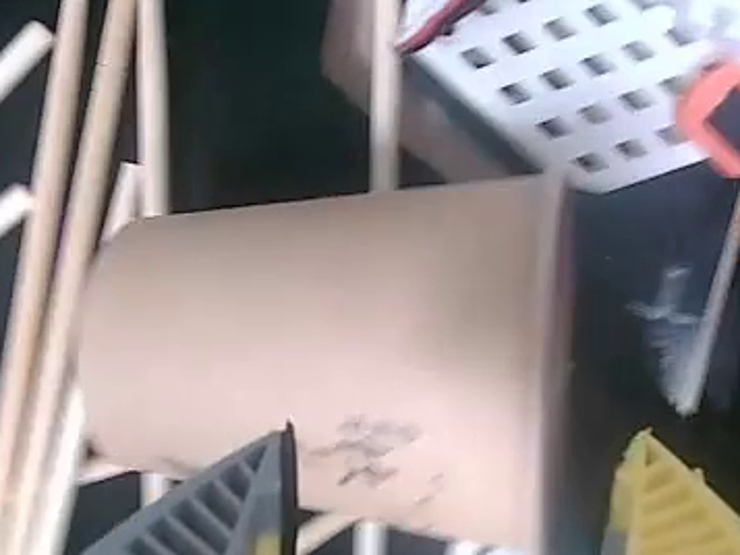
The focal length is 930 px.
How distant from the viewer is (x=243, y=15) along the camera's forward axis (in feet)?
0.802

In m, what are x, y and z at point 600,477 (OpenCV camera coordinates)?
(0.058, 0.051, 0.233)

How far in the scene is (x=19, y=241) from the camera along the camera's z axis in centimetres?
25.7

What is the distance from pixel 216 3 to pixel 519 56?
3.10 inches

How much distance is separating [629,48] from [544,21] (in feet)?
0.070

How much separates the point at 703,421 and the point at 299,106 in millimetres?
129

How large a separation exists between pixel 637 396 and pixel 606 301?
0.025m

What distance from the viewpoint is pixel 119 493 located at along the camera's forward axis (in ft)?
0.839

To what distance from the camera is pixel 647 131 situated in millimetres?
224

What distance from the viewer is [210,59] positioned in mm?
246

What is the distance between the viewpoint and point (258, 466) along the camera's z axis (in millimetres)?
124

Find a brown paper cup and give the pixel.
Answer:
(326, 365)

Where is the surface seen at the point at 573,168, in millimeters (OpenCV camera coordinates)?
(50, -27, 229)

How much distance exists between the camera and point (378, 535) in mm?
246

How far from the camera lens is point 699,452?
22.9 centimetres
